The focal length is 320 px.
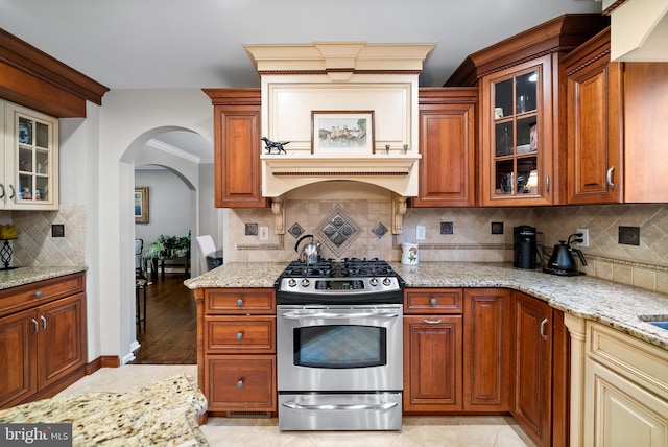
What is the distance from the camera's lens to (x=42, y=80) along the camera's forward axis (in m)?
2.31

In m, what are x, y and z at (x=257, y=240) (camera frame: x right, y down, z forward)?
(-0.66, 0.15, 2.73)

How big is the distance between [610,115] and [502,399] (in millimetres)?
1758

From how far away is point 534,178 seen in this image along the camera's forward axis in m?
2.06

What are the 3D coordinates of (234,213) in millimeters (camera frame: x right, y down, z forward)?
(-862, -86, 2729)

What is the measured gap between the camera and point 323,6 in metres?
1.77

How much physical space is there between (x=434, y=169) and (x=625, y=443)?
175cm

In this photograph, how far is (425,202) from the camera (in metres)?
2.39

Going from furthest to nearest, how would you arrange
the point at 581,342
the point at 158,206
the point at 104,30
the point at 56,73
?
the point at 158,206, the point at 56,73, the point at 104,30, the point at 581,342

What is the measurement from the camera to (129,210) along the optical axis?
3000mm

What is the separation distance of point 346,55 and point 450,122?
0.90 meters

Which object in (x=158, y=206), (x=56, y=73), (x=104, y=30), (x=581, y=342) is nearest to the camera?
(x=581, y=342)

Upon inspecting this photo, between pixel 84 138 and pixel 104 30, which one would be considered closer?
pixel 104 30

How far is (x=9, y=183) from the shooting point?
7.57ft

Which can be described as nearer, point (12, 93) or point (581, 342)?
point (581, 342)

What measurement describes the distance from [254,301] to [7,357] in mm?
1635

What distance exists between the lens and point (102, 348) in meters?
2.83

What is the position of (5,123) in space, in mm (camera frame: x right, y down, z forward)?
(-2364, -718, 2271)

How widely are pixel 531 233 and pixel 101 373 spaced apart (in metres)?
3.71

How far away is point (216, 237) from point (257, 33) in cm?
565

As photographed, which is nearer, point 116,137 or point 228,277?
point 228,277

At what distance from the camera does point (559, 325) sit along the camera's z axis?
158 cm

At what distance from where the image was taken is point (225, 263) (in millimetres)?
2660
